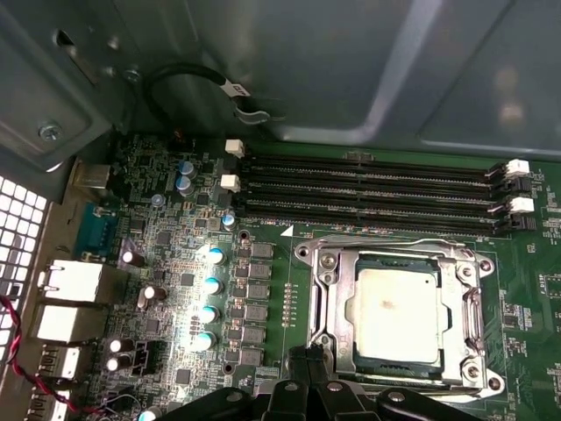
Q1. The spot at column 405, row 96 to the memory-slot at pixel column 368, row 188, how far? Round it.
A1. Roughly 5 centimetres.

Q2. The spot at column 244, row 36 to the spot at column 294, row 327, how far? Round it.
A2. Roughly 13 centimetres.

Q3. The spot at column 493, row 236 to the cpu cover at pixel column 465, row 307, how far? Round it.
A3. Roughly 4 centimetres.

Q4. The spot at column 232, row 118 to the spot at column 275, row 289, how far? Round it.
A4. Roughly 9 centimetres.

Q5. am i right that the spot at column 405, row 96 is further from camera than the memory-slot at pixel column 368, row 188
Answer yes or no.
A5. No.

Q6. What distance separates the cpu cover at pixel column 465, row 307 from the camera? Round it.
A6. Roughly 17 centimetres.

